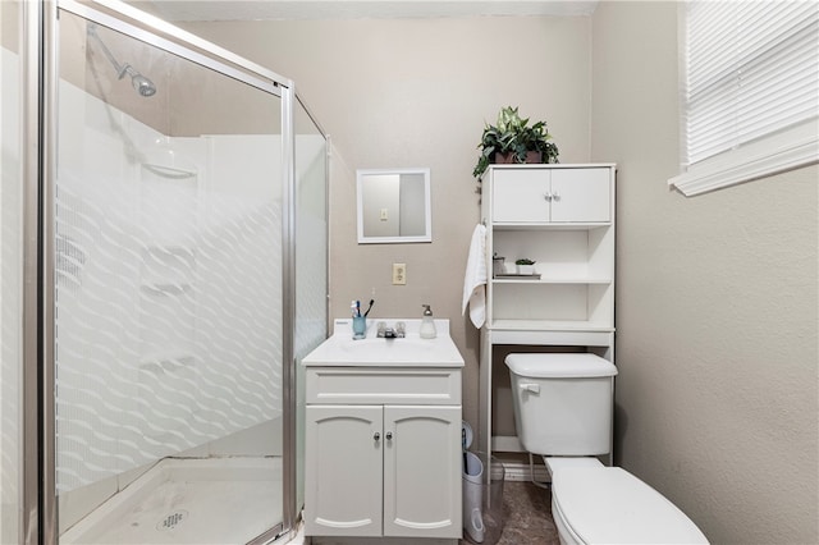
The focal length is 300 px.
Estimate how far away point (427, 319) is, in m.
1.67
